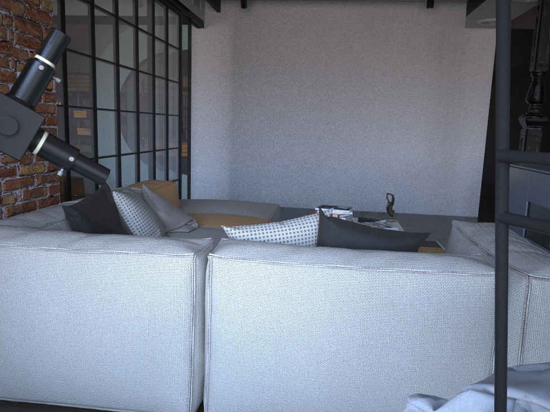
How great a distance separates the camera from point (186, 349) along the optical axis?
1832mm

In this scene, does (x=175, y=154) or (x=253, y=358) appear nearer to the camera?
(x=253, y=358)

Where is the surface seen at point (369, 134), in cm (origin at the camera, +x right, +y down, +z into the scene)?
(126, -96, 671)

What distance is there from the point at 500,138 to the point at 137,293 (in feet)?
5.11

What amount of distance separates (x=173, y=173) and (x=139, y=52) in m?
1.57

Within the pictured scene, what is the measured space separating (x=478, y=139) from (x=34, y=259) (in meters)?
6.00

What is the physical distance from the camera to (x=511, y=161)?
0.44 metres

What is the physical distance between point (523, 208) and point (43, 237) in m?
3.72

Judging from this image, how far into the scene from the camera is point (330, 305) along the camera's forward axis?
1721 millimetres

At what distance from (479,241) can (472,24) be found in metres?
4.85

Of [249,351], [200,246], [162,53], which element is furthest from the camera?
[162,53]

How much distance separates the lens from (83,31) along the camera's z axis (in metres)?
3.58

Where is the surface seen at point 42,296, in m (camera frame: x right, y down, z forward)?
(-0.85, 0.33, 1.83)

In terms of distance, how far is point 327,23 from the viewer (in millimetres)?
6558

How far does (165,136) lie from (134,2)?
1.45m

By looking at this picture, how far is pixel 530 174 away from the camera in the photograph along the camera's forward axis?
13.3 ft

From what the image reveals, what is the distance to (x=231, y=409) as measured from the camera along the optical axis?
1832mm

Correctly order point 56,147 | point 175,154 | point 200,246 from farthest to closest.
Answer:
point 175,154
point 200,246
point 56,147

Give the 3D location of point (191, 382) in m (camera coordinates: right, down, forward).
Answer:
(-0.31, 0.65, 1.85)

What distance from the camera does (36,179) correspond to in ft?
8.99

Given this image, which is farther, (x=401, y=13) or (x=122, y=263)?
(x=401, y=13)

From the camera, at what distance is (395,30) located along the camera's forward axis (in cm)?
648

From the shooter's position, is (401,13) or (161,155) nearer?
(161,155)
